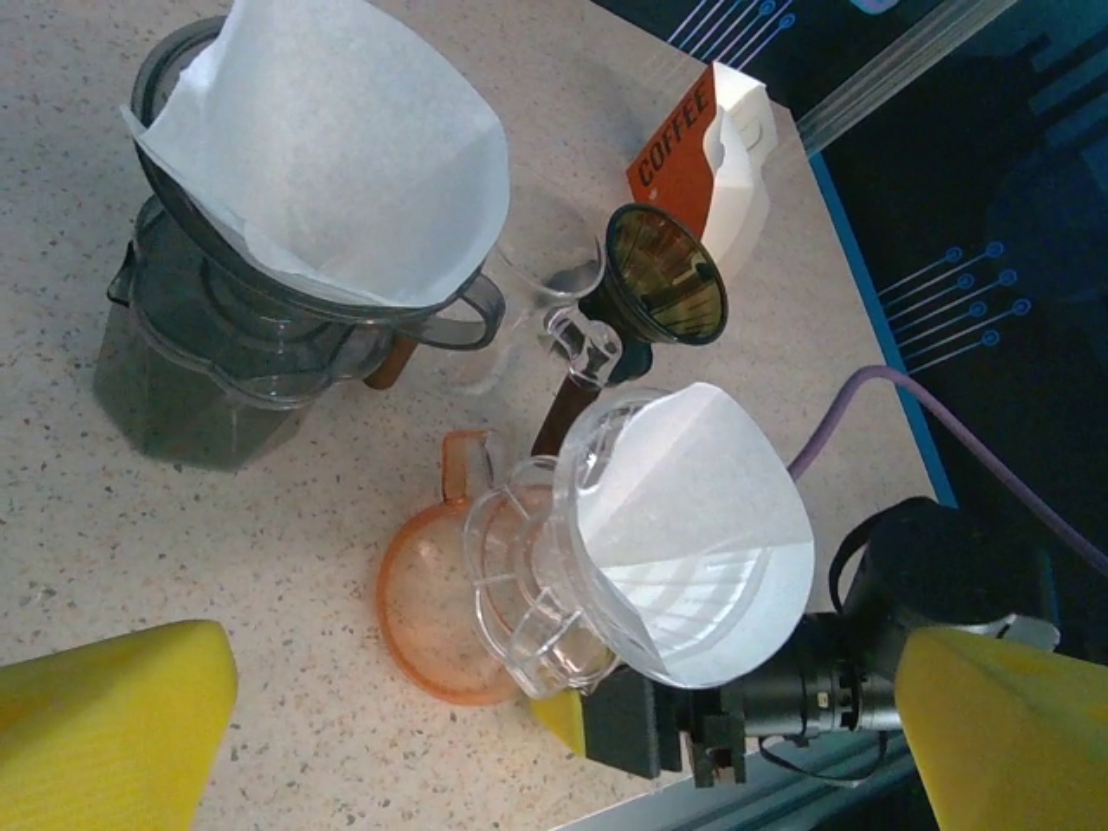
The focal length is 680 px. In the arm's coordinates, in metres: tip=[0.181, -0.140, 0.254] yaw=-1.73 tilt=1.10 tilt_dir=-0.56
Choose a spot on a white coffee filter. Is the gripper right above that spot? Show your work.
White coffee filter: pixel (693, 528)
Spot straight below the gripper: (200, 730)
Offset right in the image ~ 0.108 m
Offset up in the image ~ 0.060 m
Image right, in the arm's axes = (cos(yaw), sin(yaw)) = (cos(-1.73), sin(-1.73)) = (-0.159, -0.987)
Image up, in the arm's axes = (-sin(yaw), cos(yaw)) = (0.987, -0.159)
Move = offset right * image right + offset up * image up = 0.108 * (-0.159, -0.987) + 0.060 * (0.987, -0.159) = (0.042, -0.116) m
New position = tip + move = (0.181, -0.140) + (0.042, -0.116) = (0.223, -0.256) m
Distance to move = sqrt(0.042**2 + (-0.116)**2) = 0.123 m
Lined up (within 0.02 m)? 0.123 >= 0.02, so no
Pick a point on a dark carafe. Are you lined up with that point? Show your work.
Dark carafe: pixel (191, 364)
Spot straight below the gripper: (200, 730)
Offset right in the image ~ -0.046 m
Offset up in the image ~ 0.107 m
Image right, in the arm's axes = (cos(yaw), sin(yaw)) = (cos(-1.73), sin(-1.73)) = (-0.159, -0.987)
Image up, in the arm's axes = (-sin(yaw), cos(yaw)) = (0.987, -0.159)
Move = offset right * image right + offset up * image up = -0.046 * (-0.159, -0.987) + 0.107 * (0.987, -0.159) = (0.113, 0.028) m
New position = tip + move = (0.181, -0.140) + (0.113, 0.028) = (0.294, -0.112) m
Distance to move = sqrt(0.113**2 + 0.028**2) = 0.116 m
Lined up (within 0.02 m)? 0.116 >= 0.02, so no
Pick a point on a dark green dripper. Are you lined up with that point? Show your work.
Dark green dripper: pixel (667, 277)
Spot straight below the gripper: (200, 730)
Offset right in the image ~ 0.232 m
Offset up in the image ~ 0.306 m
Image right, in the arm's axes = (cos(yaw), sin(yaw)) = (cos(-1.73), sin(-1.73)) = (-0.159, -0.987)
Image up, in the arm's axes = (-sin(yaw), cos(yaw)) = (0.987, -0.159)
Move = offset right * image right + offset up * image up = 0.232 * (-0.159, -0.987) + 0.306 * (0.987, -0.159) = (0.265, -0.278) m
New position = tip + move = (0.181, -0.140) + (0.265, -0.278) = (0.446, -0.418) m
Distance to move = sqrt(0.265**2 + (-0.278)**2) = 0.384 m
Lined up (within 0.02 m)? 0.384 >= 0.02, so no
